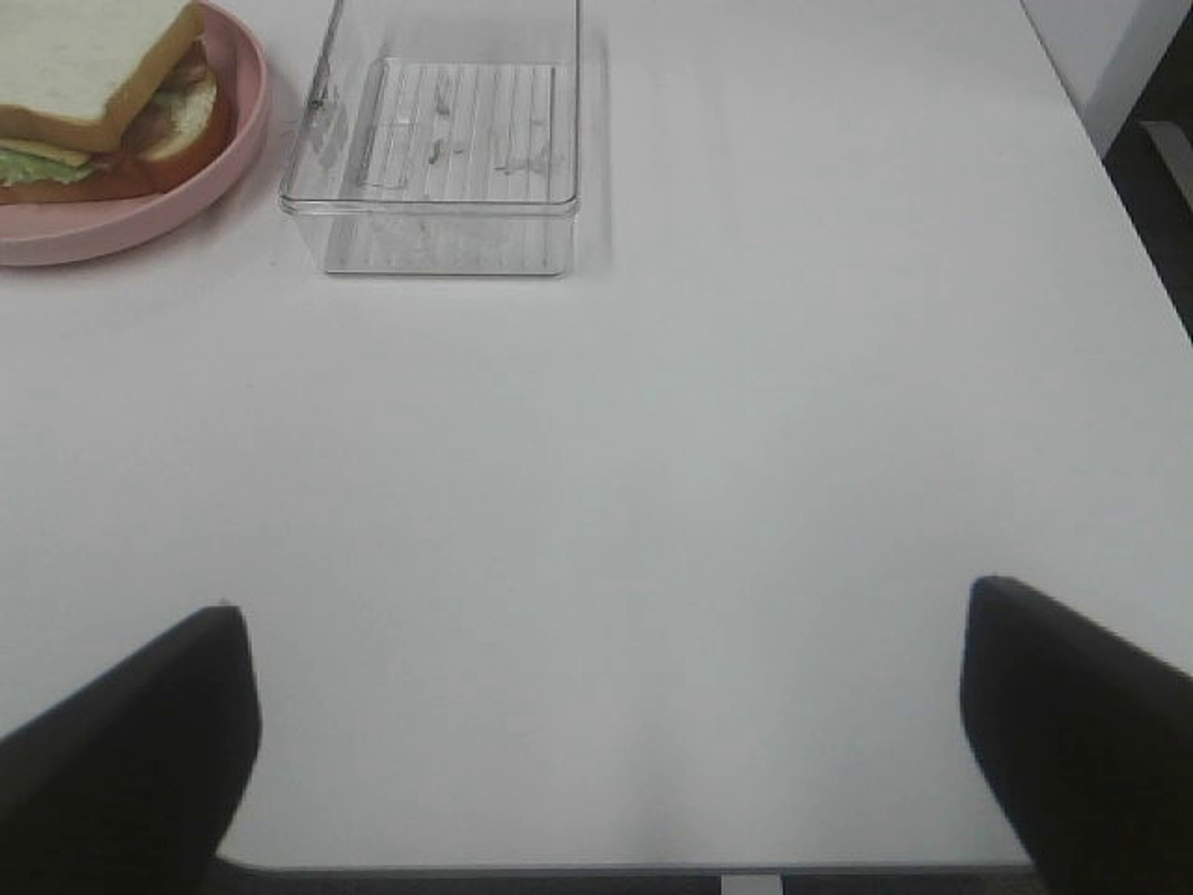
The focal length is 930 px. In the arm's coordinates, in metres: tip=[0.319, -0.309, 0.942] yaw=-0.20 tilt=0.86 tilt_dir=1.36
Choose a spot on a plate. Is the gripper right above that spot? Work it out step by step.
Plate: at (71, 232)
Going straight down, the gripper lands at: (571, 821)
Error right in the picture ≈ -0.226 m
Error up in the picture ≈ 0.247 m
Picture right, in the arm's axes = (cos(yaw), sin(yaw)) = (cos(-0.20), sin(-0.20)) = (0.980, -0.199)
Picture up, in the arm's axes = (-sin(yaw), cos(yaw)) = (0.199, 0.980)
Move = error right * picture right + error up * picture up = -0.226 * (0.980, -0.199) + 0.247 * (0.199, 0.980) = (-0.172, 0.287) m
Target = tip + move = (0.319, -0.309) + (-0.172, 0.287) = (0.147, -0.022) m
Length of the move = sqrt((-0.172)^2 + 0.287^2) = 0.335 m
Lined up (within 0.02 m)? 0.335 >= 0.02, so no
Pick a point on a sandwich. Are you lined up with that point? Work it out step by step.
Sandwich: at (114, 103)
Going straight down, the gripper lands at: (571, 821)
Error right in the picture ≈ -0.221 m
Error up in the picture ≈ 0.320 m
Picture right, in the arm's axes = (cos(yaw), sin(yaw)) = (cos(-0.20), sin(-0.20)) = (0.980, -0.199)
Picture up, in the arm's axes = (-sin(yaw), cos(yaw)) = (0.199, 0.980)
Move = error right * picture right + error up * picture up = -0.221 * (0.980, -0.199) + 0.320 * (0.199, 0.980) = (-0.153, 0.358) m
Target = tip + move = (0.319, -0.309) + (-0.153, 0.358) = (0.166, 0.049) m
Length of the move = sqrt((-0.153)^2 + 0.358^2) = 0.389 m
Lined up (within 0.02 m)? 0.389 >= 0.02, so no
